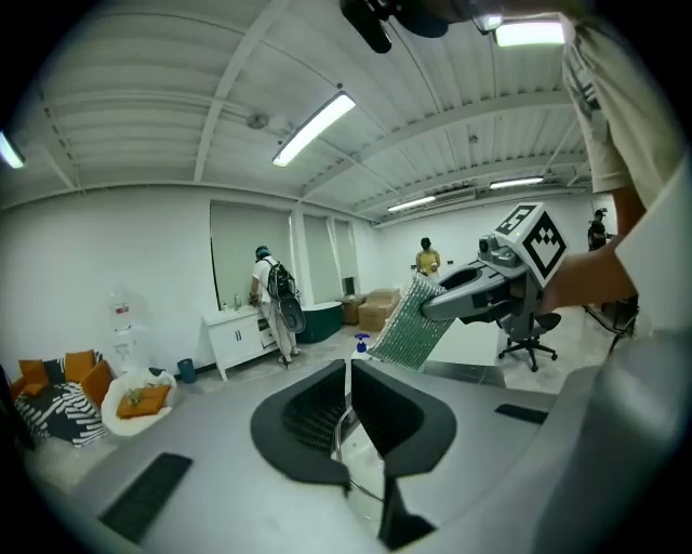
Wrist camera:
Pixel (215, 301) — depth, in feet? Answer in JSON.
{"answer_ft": 6.5}
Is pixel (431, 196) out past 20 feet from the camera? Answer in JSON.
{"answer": false}
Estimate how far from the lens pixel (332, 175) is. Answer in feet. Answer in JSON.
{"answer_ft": 7.8}
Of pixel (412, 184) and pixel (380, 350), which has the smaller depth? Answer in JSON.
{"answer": "pixel (380, 350)"}
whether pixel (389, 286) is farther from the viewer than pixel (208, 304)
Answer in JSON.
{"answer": true}
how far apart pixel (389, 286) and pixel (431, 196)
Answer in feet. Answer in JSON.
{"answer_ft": 9.5}
